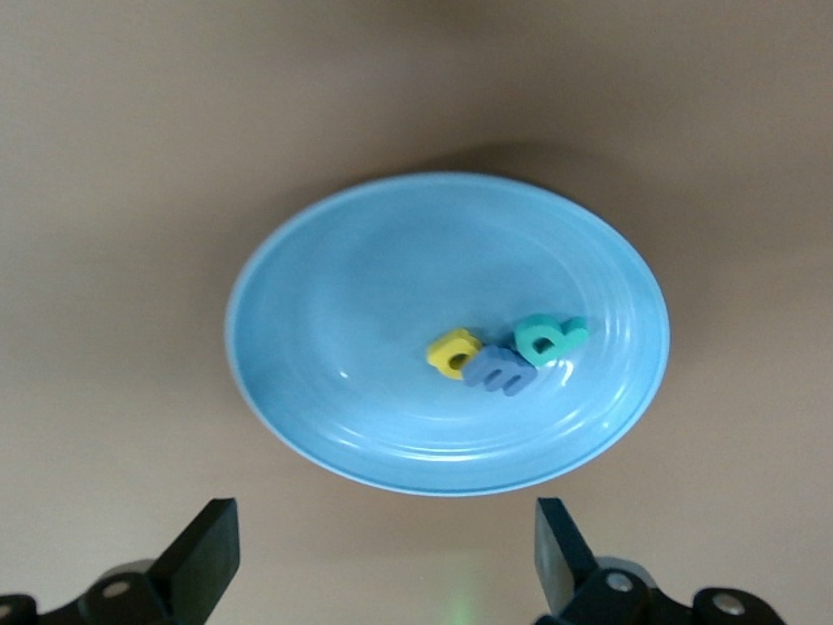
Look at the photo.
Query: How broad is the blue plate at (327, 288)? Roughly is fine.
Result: 19 centimetres
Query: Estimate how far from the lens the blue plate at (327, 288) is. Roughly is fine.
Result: 22 centimetres
